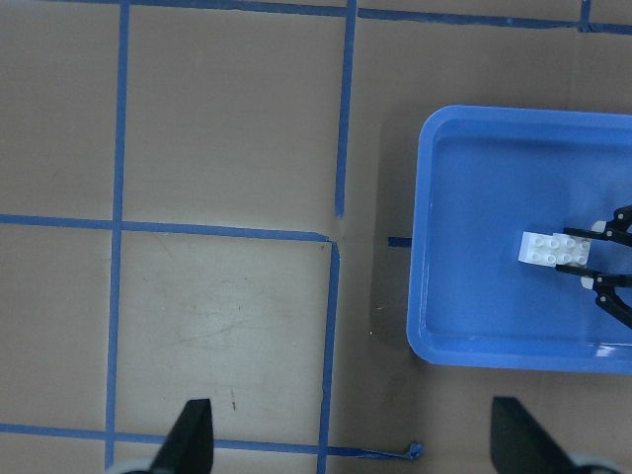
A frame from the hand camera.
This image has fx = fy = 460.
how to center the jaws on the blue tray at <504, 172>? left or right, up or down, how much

Before approaching the blue tray at <504, 172>, the arm must first move 18.5 cm right and 9.1 cm up.

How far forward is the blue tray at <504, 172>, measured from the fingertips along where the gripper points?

Projected onto the approach axis, the distance from the fingertips to the blue tray at <504, 172> comes to 34.7 cm.

